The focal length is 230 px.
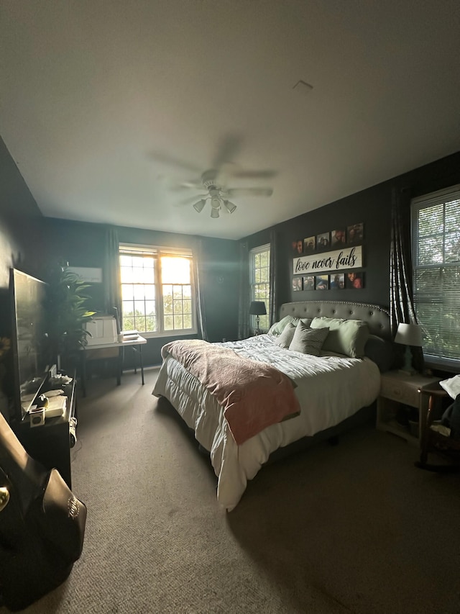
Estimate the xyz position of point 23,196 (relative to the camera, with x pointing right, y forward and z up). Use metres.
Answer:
(-2.27, 2.57, 1.21)

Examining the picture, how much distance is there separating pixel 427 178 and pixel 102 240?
4.78m

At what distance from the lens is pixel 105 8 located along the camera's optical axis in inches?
42.2

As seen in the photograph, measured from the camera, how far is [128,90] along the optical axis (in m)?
1.51

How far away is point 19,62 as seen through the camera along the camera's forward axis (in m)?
1.30

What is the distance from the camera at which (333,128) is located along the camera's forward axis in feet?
6.15

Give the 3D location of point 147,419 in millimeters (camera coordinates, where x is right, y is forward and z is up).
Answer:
(-950, 2691, -1294)

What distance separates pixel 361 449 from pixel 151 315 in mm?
4075

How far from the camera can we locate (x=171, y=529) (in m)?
1.42

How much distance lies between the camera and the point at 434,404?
181 centimetres

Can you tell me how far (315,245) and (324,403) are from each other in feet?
8.38

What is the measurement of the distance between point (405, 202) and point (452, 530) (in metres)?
2.85

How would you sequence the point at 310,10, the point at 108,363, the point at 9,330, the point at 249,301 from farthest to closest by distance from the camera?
1. the point at 249,301
2. the point at 108,363
3. the point at 9,330
4. the point at 310,10

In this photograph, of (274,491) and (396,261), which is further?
(396,261)

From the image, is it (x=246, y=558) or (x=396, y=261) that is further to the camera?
(x=396, y=261)

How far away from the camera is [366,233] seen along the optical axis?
306 centimetres

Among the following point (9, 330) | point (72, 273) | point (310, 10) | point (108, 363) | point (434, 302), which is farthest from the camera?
point (108, 363)

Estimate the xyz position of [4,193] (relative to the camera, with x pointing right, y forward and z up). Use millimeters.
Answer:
(-1878, 1943, 946)

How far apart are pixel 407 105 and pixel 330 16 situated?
0.95m

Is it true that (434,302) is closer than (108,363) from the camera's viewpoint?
Yes

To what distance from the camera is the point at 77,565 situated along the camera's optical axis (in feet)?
4.07

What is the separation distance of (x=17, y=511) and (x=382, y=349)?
3046 mm

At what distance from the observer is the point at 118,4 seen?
1058 millimetres
